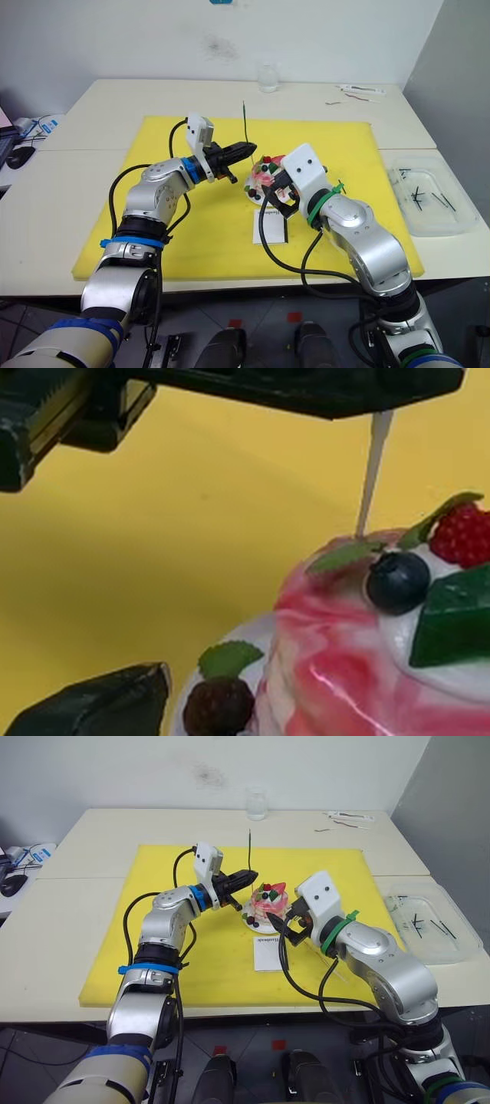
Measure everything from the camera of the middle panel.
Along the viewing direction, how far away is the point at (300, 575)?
7.0 inches.
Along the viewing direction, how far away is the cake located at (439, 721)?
5.8 inches.
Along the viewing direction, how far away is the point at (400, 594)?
6.1 inches.
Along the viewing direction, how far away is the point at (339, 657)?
6.2 inches.
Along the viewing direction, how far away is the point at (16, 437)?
5.0 inches.
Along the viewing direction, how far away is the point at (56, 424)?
5.6 inches.
